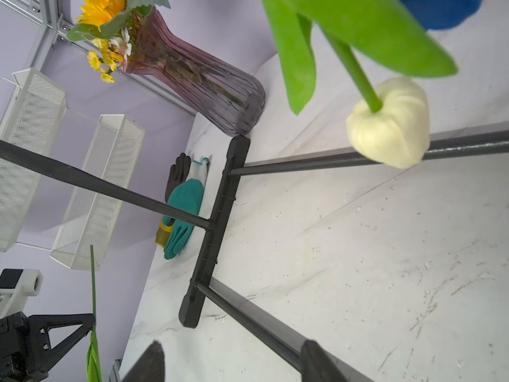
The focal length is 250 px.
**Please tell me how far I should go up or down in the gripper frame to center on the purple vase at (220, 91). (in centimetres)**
6.6 cm up.

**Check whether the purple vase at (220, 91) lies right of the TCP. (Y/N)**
N.

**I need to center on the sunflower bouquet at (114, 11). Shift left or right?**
Left.

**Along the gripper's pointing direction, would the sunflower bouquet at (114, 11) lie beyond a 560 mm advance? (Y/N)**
N.

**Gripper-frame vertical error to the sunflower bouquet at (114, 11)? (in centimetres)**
15.0 cm up.

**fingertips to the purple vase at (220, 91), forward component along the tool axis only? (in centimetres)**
38.6 cm.

